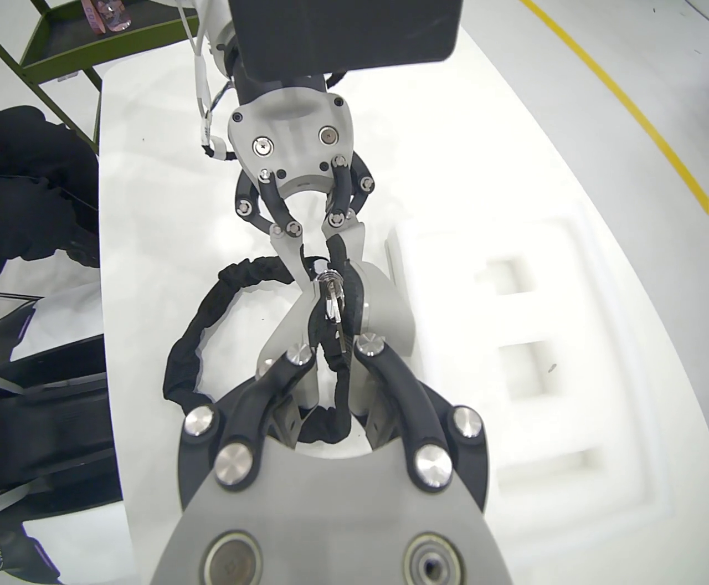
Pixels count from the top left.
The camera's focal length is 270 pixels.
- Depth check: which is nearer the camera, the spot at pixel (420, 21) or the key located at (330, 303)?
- The spot at pixel (420, 21).
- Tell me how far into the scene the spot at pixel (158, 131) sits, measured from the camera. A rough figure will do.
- 363 mm.
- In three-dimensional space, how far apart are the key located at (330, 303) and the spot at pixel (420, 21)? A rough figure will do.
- 102 mm.
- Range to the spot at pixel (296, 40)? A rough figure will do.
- 66 mm.
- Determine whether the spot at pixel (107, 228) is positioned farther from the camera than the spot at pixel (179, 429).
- Yes.
